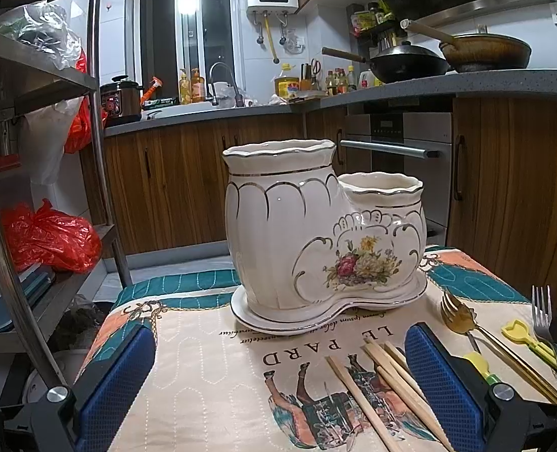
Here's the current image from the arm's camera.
Find the gold fork. Give the pixel, then the depth in centimeters. It may not be in the frame, in which case answer "none".
=> (458, 316), 23 centimetres
How far is the white ceramic two-cup utensil holder seen at (322, 235) to the spot at (287, 69)? Give it in centimeters. Roughly is fine. Reply in plain English. It may not be in the frame, in which case answer "none".
=> Just about 204 centimetres.
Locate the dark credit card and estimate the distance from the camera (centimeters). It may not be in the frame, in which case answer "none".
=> none
At which pixel can you see a quilted mat, and how far away, in centimeters? It may not be in the frame, in which case answer "none".
=> (231, 442), 15 centimetres
